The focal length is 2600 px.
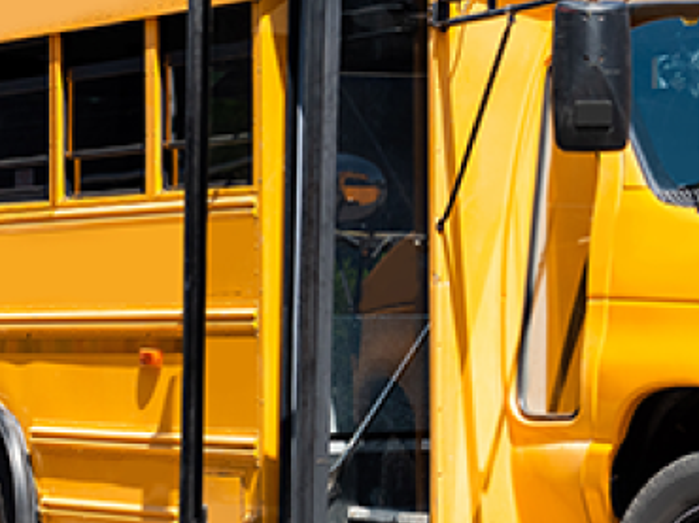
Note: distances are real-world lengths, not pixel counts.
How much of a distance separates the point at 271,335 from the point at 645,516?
1.67 metres

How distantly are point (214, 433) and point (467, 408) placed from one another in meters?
1.22

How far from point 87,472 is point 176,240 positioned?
1.15 meters

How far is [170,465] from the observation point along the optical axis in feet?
32.9

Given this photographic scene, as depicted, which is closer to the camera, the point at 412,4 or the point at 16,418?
the point at 412,4

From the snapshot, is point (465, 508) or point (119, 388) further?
point (119, 388)

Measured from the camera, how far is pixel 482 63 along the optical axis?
887 cm

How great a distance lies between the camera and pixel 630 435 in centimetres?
870

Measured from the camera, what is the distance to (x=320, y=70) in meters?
8.81

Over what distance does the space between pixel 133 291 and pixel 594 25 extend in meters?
2.94

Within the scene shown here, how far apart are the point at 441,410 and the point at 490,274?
1.62ft

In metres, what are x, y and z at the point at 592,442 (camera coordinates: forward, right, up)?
(8.65, 0.80, -0.60)

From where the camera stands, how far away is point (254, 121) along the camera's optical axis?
9.46m

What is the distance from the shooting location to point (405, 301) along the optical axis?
9.06 m

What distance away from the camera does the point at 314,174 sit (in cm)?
889

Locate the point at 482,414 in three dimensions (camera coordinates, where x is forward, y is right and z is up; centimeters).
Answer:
(886, 45, -52)

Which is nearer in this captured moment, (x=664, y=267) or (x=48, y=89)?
(x=664, y=267)

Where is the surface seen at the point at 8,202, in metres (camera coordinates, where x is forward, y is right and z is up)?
(11.19, -1.48, 0.25)

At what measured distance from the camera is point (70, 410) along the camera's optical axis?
35.2 ft

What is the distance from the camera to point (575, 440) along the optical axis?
8.72 metres

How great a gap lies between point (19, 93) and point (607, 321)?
3.53 m
